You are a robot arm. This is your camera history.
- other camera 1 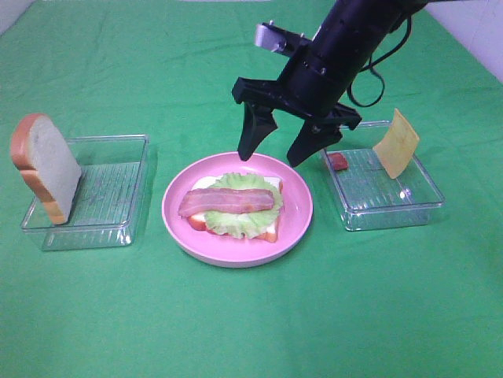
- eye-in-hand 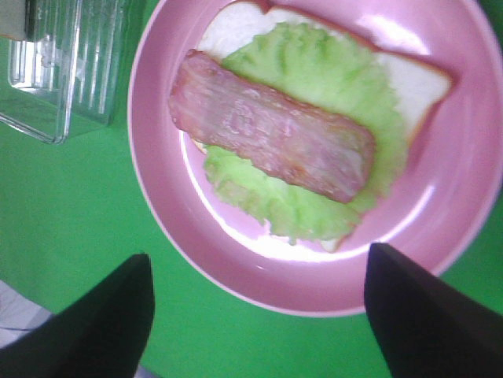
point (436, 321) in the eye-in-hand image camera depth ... 8.0 cm
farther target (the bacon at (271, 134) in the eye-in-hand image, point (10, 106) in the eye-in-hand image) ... point (10, 106) in the eye-in-hand image
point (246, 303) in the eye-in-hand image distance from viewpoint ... 28.7 cm
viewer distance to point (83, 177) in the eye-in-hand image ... 33.1 cm
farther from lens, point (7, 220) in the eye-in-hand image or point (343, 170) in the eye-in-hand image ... point (7, 220) in the eye-in-hand image
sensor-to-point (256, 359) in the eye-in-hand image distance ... 29.5 cm
